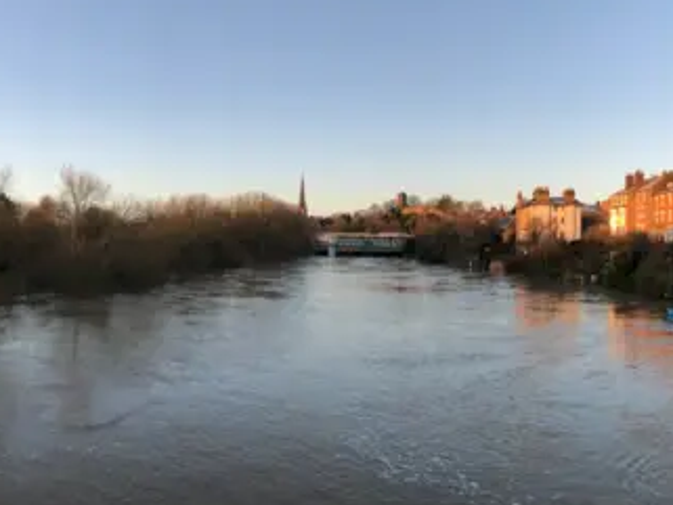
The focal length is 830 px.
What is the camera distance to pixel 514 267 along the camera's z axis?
62703mm

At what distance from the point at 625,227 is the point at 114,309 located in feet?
167

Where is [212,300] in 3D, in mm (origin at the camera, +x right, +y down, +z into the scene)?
(-5610, 2207, 38335)

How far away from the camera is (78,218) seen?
51.5 m

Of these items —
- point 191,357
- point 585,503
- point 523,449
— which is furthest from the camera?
point 191,357

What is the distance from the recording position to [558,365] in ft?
62.1

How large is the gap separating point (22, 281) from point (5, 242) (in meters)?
2.01

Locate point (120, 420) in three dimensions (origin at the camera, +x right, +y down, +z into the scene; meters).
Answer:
(-3.37, 2.63, 13.21)

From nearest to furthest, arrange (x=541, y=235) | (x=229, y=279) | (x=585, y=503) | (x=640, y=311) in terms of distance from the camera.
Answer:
(x=585, y=503) → (x=640, y=311) → (x=229, y=279) → (x=541, y=235)

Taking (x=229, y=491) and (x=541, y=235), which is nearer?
(x=229, y=491)

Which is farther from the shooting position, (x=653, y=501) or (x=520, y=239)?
(x=520, y=239)

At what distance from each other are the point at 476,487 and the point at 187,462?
374cm

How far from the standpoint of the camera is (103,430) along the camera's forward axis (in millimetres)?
12521

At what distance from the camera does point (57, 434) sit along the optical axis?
12.3 meters

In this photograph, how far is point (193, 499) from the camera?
9.39m

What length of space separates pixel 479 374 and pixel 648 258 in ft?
85.2

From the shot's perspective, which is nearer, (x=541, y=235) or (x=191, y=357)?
(x=191, y=357)

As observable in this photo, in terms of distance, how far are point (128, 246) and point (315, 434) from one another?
37.4 m

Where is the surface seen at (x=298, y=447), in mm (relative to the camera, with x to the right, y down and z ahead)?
(-513, 2690, 11522)

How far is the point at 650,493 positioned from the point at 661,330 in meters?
17.8

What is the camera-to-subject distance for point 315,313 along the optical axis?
32363 millimetres

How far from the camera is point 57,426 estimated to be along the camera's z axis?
12.8 metres

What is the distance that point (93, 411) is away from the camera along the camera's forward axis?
13851 mm
